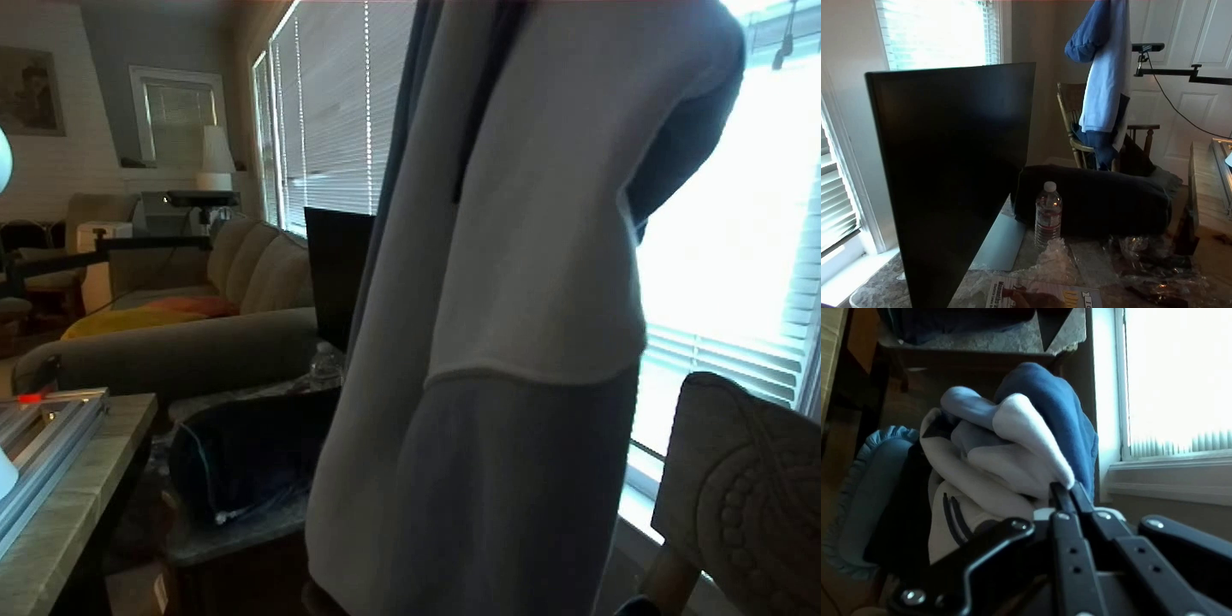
Camera distance of the spot at [909, 384]?
A) 209 mm
B) 396 mm
C) 1416 mm
D) 749 mm
Answer: C)
Camera distance of the spot at [859, 467]?
A) 1761 mm
B) 3246 mm
C) 519 mm
D) 956 mm
Answer: D)
Camera distance of the black cloth at [906, 517]?
A) 875 mm
B) 1766 mm
Answer: A)
Camera distance of the blue ruffled cushion at [872, 500]?
A) 1478 mm
B) 3659 mm
C) 940 mm
D) 2325 mm
Answer: C)
Camera distance of the spot at [1225, 499]?
A) 661 mm
B) 1439 mm
C) 140 mm
D) 304 mm
Answer: A)
Camera distance of the spot at [824, 517]?
A) 1305 mm
B) 2368 mm
Answer: A)
